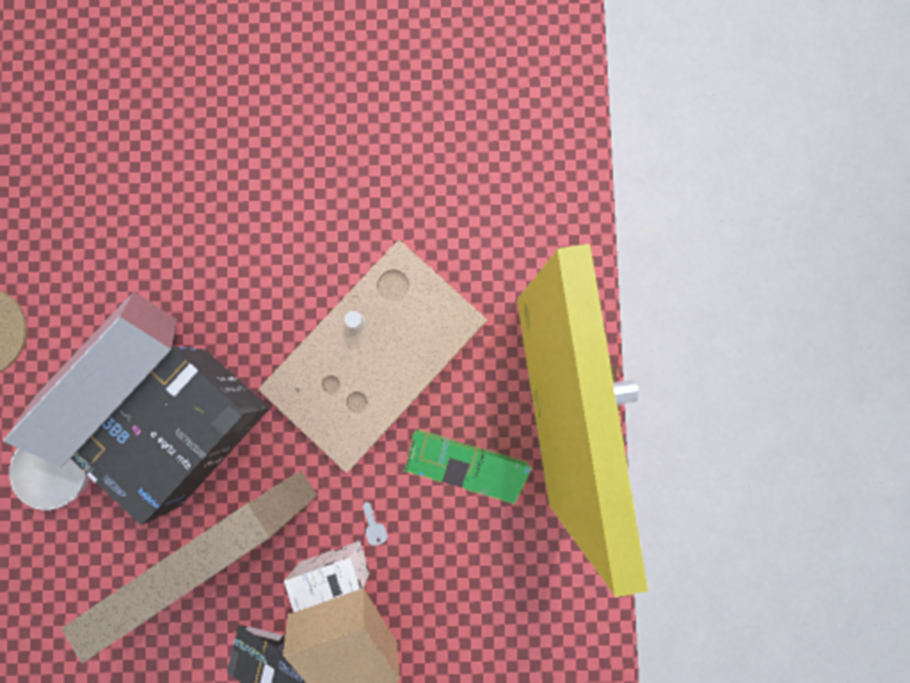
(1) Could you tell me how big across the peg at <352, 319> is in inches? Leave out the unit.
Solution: 0.6
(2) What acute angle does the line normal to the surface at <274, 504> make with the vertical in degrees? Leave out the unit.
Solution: 90
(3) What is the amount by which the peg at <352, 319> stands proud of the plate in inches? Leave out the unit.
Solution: 1.1
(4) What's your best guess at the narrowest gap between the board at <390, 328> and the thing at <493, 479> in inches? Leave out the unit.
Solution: 0.9
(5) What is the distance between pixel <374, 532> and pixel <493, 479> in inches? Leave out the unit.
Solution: 5.1
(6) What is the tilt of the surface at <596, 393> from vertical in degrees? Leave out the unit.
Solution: 90
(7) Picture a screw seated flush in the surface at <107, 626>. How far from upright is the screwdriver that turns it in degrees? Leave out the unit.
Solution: 0
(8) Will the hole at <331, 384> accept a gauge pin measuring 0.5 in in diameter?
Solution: Yes.
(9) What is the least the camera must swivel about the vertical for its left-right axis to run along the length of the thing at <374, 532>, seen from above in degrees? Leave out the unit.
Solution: 71
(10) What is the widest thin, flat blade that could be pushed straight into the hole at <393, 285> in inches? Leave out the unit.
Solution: 1.3
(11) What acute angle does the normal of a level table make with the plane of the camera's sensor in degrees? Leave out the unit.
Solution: 86
